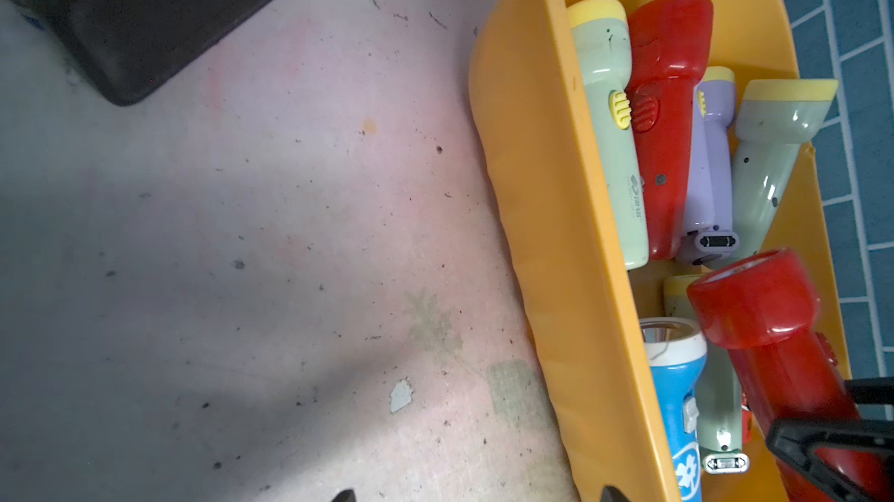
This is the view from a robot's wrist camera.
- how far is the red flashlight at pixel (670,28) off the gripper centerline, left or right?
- Probably 100 mm right.
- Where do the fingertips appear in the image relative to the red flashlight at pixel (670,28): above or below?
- In the image, the fingertips are below the red flashlight at pixel (670,28).
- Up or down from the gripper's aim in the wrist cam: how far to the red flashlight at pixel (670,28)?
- It's 125 mm up.
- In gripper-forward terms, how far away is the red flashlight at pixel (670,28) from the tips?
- The red flashlight at pixel (670,28) is 156 mm ahead.
